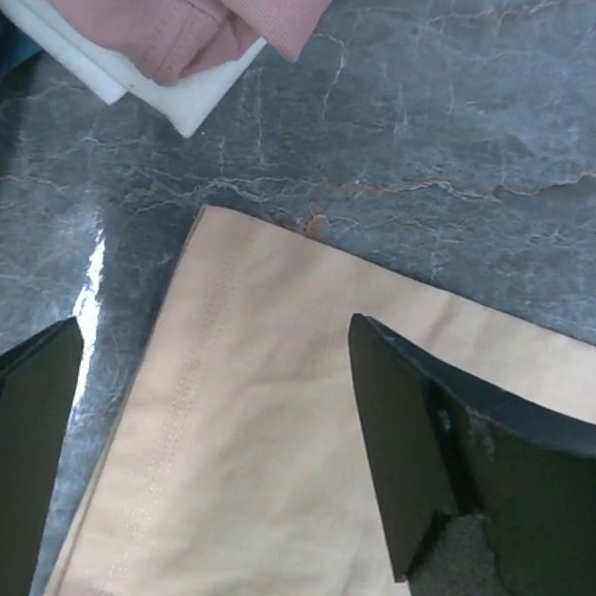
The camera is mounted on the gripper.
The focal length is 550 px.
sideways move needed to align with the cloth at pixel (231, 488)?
right by 0.006 m
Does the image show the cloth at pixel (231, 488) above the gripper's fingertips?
no
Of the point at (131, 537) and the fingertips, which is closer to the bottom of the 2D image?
the point at (131, 537)
